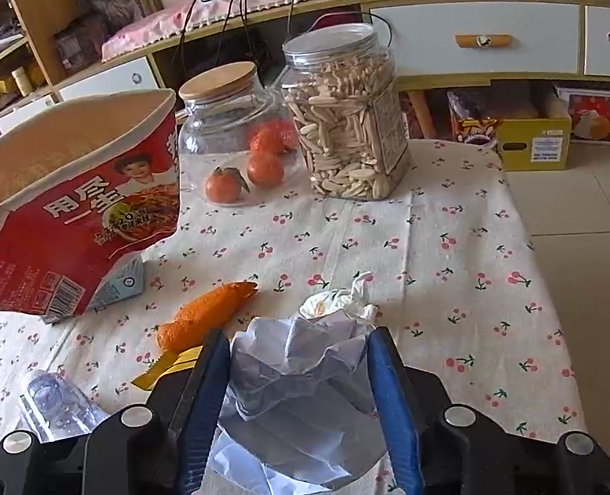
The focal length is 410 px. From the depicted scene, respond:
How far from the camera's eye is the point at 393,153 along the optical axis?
14.66 inches

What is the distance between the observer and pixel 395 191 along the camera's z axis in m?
0.385

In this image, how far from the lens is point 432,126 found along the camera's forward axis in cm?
94.4

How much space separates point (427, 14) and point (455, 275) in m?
0.678

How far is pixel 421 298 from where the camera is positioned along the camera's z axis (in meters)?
0.287

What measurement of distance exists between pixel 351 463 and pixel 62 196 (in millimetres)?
148

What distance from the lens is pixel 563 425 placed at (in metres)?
0.194

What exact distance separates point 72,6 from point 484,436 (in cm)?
150.6

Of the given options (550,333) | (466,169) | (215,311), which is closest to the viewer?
(550,333)

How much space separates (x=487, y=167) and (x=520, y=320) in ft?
0.615

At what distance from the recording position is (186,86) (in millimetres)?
394

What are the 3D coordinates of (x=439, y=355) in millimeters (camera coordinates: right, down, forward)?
(87, 70, 251)

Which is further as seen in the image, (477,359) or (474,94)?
(474,94)

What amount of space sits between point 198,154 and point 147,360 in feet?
0.705

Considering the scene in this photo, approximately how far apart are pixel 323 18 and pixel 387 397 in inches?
34.71

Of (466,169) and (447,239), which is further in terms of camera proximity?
(466,169)

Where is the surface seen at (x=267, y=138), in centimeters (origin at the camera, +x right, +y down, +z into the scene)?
(-3.8, -11.0, 40.7)

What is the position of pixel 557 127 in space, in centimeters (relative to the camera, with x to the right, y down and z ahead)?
(55.7, -26.1, 75.3)

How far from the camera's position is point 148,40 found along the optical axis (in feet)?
3.029

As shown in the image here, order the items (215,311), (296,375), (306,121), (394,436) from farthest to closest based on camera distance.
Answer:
(306,121) → (215,311) → (296,375) → (394,436)

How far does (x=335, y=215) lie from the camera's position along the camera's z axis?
380 mm

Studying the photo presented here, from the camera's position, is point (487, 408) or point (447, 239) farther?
point (447, 239)

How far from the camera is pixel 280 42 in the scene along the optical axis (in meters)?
0.922
